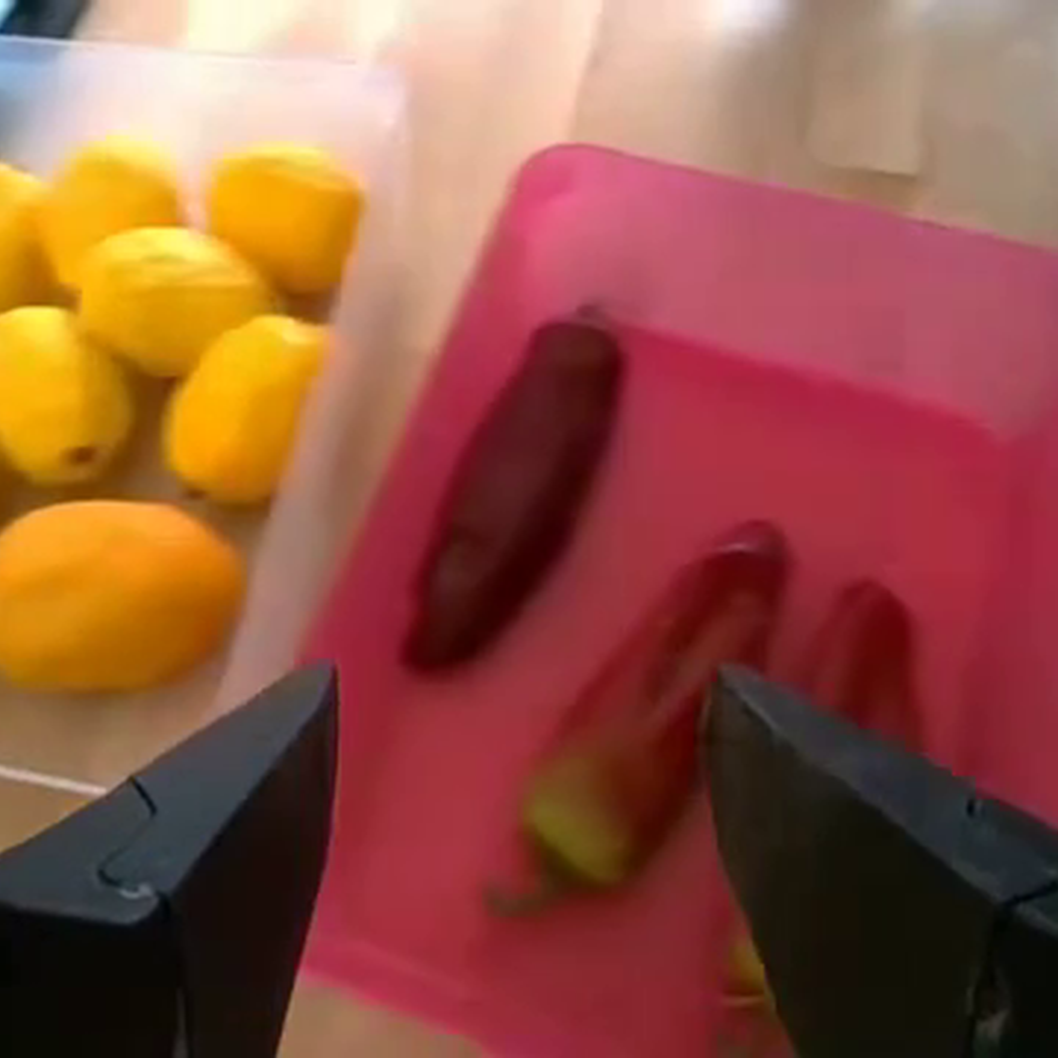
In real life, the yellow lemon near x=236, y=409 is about 6.1 centimetres long.
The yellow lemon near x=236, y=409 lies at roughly 29.8 centimetres from the camera.
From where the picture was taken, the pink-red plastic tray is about 32.6 centimetres away.
